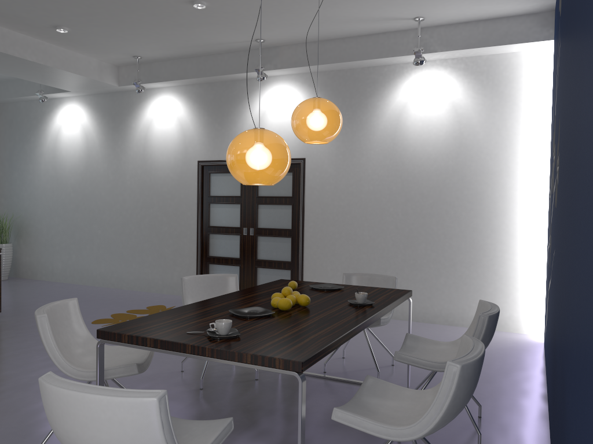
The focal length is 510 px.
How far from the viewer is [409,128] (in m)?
6.34

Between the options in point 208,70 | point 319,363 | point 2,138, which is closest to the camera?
point 319,363

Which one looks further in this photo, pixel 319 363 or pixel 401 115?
pixel 401 115

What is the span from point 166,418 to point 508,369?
3726mm

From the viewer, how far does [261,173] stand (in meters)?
2.69

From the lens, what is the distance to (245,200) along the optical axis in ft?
24.2

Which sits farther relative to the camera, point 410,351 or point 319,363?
point 319,363

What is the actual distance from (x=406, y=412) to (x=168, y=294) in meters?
6.10

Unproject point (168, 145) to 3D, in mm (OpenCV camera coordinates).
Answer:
(-1975, -1181, 7906)

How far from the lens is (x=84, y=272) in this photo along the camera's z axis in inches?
343

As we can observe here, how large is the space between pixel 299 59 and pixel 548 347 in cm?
445

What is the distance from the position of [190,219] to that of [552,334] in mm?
5562

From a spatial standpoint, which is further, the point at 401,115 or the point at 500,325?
the point at 401,115

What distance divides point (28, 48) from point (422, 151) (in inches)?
201

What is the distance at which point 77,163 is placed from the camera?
8.72m

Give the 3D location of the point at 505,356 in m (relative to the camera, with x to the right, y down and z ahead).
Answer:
(2.00, 1.29, 4.91)

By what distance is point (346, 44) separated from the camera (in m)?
6.34

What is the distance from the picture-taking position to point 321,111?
3.40 metres

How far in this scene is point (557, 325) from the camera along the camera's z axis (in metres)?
2.68

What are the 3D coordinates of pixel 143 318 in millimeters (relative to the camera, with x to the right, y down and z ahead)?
(-840, 529, 2816)

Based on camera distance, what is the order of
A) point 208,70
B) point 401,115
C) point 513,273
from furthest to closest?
point 208,70, point 401,115, point 513,273

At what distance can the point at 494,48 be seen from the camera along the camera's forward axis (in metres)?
5.69

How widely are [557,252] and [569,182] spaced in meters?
1.05
